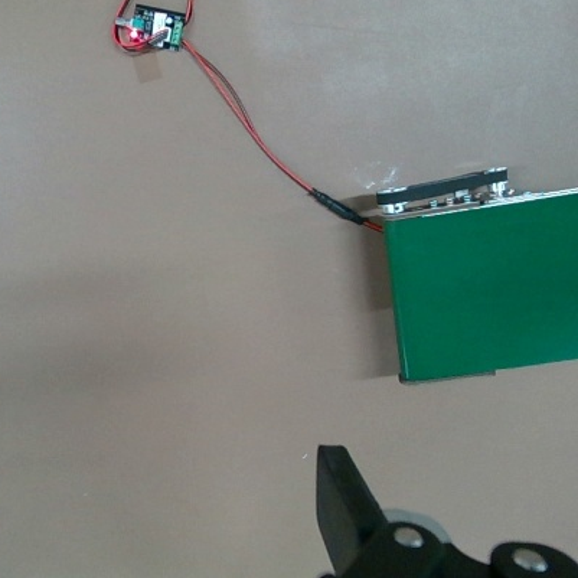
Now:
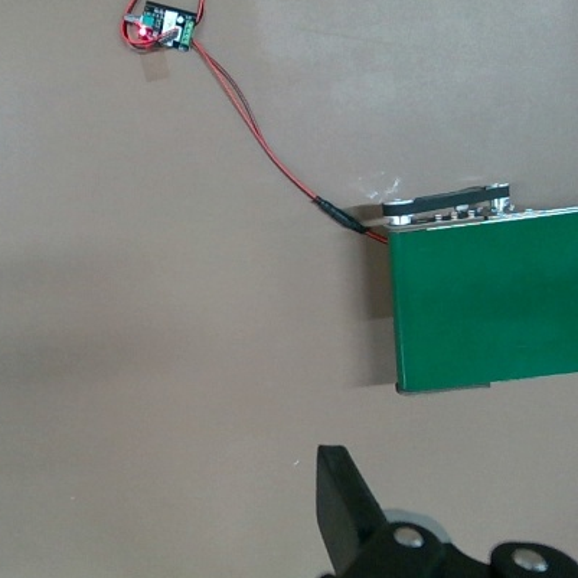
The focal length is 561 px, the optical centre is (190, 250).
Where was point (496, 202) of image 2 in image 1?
[494, 186]
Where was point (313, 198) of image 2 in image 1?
[309, 190]
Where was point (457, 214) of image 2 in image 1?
[453, 199]
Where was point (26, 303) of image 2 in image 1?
[33, 304]
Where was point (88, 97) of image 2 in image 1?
[84, 101]
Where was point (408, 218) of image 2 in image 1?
[402, 206]
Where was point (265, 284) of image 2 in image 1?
[265, 278]
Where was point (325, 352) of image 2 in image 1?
[328, 344]
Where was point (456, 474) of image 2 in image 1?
[468, 466]
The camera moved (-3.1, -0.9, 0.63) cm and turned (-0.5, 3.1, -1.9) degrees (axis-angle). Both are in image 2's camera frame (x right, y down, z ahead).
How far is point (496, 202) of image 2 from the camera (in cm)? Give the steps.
Same point in image 1: (494, 186)
Lens distortion: small
Without the rotation = (494, 186) rotated by (0.5, -3.1, 1.9) degrees = (458, 192)
Disparity in x = 458 - 496 = -38 px
Pixels from centre = 458 - 190 = 268 px
Depth = (focal length * move right - pixels from centre * move ahead) / disparity = (561 * (-3.1) - 268 * 0.63) / (-38) = (-1739.1 - 168.84) / (-38) = -1907.94 / (-38) = 50.2 cm
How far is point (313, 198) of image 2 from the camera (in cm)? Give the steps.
Same point in image 1: (309, 190)
Lens distortion: small
Without the rotation = (309, 190) rotated by (0.5, -3.1, 1.9) degrees = (280, 189)
Disparity in x = 280 - 313 = -33 px
Pixels from centre = 280 - 190 = 90 px
Depth = (focal length * move right - pixels from centre * move ahead) / disparity = (561 * (-3.1) - 90 * 0.63) / (-33) = (-1739.1 - 56.7) / (-33) = -1795.8 / (-33) = 54.4 cm
